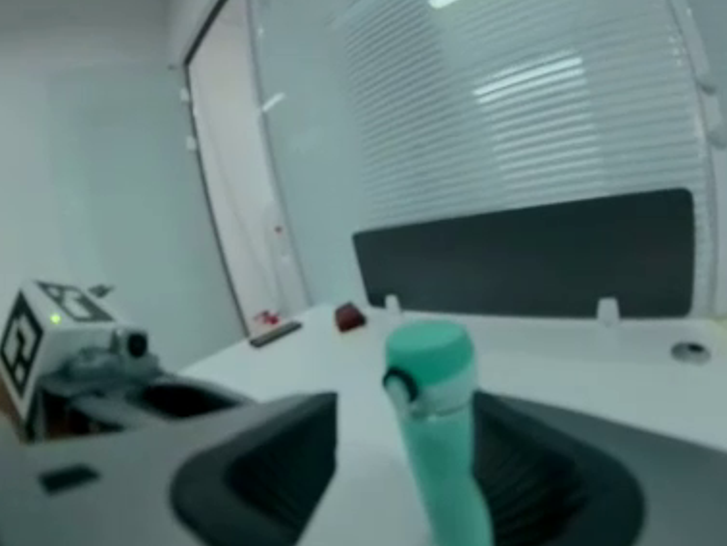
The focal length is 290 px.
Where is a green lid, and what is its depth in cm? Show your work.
Pixel: (425, 350)
Edges: (386, 354), (473, 354)
Span in the image = 473 - 386 = 87 px
Physical span ≈ 5.2 cm
Depth = focal length * physical span / span in the image = 290 * 5.2 / 87 = 17.3 cm
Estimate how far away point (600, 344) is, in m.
0.445
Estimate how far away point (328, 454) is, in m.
0.091
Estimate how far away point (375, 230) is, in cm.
79.4
